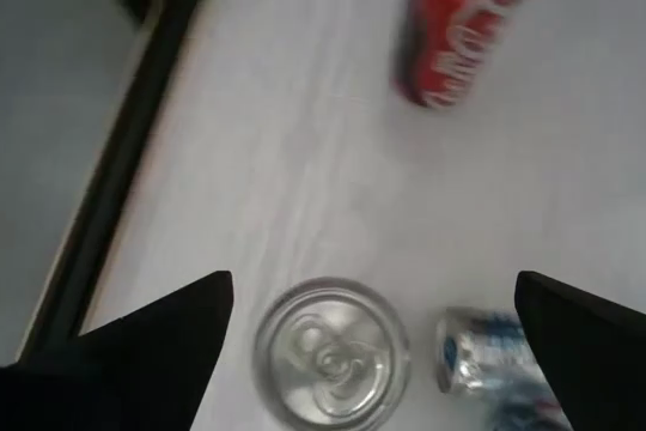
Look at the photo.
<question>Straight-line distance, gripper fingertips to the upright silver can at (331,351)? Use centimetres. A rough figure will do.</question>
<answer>4</answer>
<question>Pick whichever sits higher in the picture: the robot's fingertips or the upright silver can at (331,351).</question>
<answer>the robot's fingertips</answer>
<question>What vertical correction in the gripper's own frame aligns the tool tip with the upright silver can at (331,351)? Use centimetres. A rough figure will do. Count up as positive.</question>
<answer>-4</answer>
